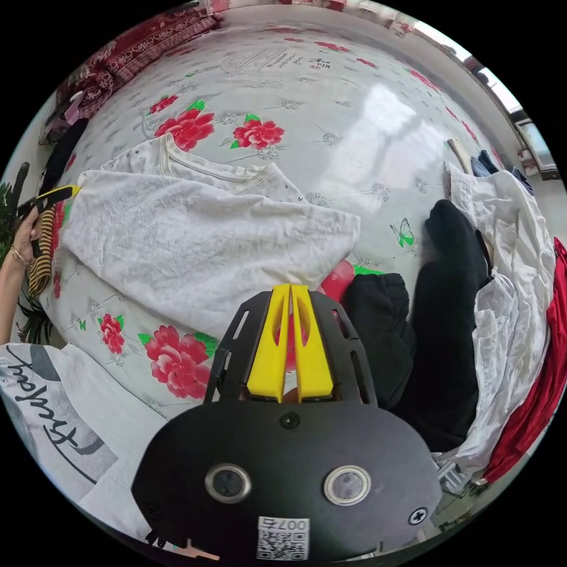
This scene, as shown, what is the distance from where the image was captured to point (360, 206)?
20.9cm

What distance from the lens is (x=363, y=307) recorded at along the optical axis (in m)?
0.185

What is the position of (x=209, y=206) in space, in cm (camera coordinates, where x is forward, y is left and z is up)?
(19.0, 9.4, 9.8)

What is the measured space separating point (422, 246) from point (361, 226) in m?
0.122

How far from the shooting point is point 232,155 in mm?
197

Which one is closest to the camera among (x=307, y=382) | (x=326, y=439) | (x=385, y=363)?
(x=326, y=439)

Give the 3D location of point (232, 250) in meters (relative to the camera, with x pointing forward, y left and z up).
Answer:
(0.191, 0.060, 0.039)

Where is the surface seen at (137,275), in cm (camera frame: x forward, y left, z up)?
(18.6, 20.7, 1.4)

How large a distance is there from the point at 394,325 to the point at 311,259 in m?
0.142

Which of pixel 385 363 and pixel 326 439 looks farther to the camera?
pixel 385 363

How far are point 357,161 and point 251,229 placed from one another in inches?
7.78

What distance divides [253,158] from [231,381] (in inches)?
10.20

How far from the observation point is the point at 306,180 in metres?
0.204

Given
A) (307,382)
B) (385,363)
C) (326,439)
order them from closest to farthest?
1. (326,439)
2. (307,382)
3. (385,363)

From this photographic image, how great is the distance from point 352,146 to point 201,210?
0.251 meters

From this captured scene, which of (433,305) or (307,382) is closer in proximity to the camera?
(307,382)

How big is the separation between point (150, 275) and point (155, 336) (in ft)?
0.293

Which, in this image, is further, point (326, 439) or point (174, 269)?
point (174, 269)

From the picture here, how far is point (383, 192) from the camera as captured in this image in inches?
8.29

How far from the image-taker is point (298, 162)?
20.2cm

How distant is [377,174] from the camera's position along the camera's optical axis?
8.25 inches

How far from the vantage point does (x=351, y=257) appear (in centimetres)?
20.9

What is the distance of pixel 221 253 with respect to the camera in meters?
0.191
